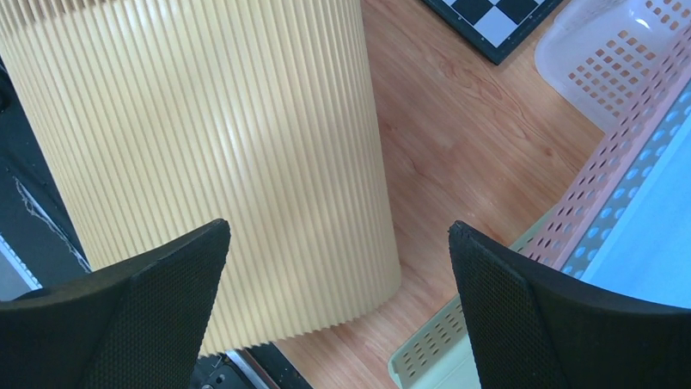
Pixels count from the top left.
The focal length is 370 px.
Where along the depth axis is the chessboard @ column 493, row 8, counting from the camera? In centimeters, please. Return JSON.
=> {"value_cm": 41.8}
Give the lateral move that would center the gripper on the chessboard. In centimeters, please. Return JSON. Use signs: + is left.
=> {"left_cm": -16.6}
